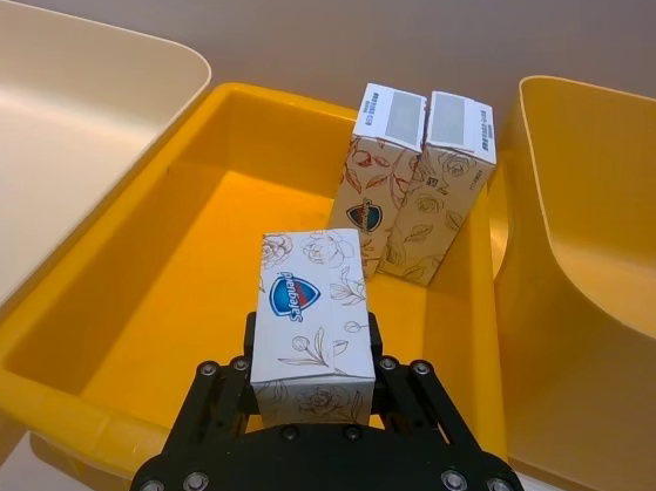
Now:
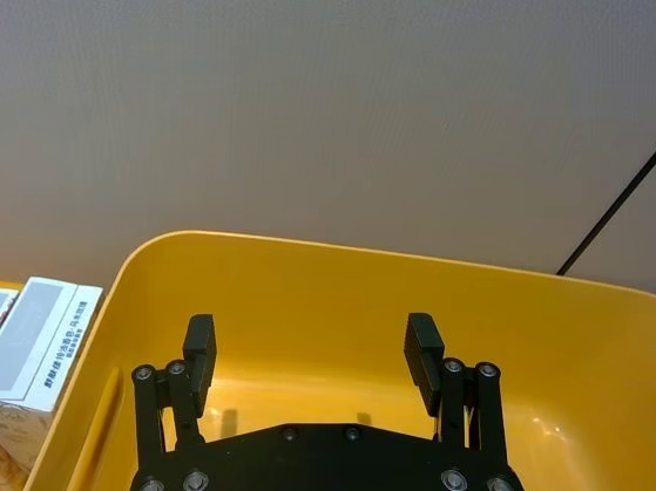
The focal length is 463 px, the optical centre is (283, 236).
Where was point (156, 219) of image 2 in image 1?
[523, 68]
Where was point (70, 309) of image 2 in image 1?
[477, 112]
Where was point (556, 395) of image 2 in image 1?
out of view
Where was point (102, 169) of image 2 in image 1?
[505, 12]
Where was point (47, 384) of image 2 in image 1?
[485, 148]
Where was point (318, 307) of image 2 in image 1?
[638, 173]
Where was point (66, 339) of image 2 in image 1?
[483, 127]
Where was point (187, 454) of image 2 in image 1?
on the gripper
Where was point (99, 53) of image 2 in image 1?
out of view
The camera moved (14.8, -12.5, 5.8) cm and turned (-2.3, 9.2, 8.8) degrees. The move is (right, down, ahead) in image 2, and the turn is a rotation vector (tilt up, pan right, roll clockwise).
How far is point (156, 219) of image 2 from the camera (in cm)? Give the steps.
Match in image 1: (523, 68)
Lens distortion: small
Corrected for the turn = (523, 68) rotated by (2.3, -9.2, -8.8) degrees = (411, 30)
Disparity in x = 411 - 156 = 255 px
Pixels from centre = 411 - 283 = 128 px
Depth = (focal length * move right - pixels from centre * move ahead) / disparity = (463 * 14.8 - 128 * 5.8) / 255 = (6852.4 - 742.4) / 255 = 6110 / 255 = 24.0 cm
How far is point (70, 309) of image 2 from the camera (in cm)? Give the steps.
Match in image 1: (477, 112)
Lens distortion: small
Corrected for the turn = (477, 112) rotated by (2.3, -9.2, -8.8) degrees = (375, 77)
Disparity in x = 375 - 70 = 305 px
Pixels from centre = 375 - 283 = 92 px
Depth = (focal length * move right - pixels from centre * move ahead) / disparity = (463 * 14.8 - 92 * 5.8) / 305 = (6852.4 - 533.6) / 305 = 6318.8 / 305 = 20.7 cm
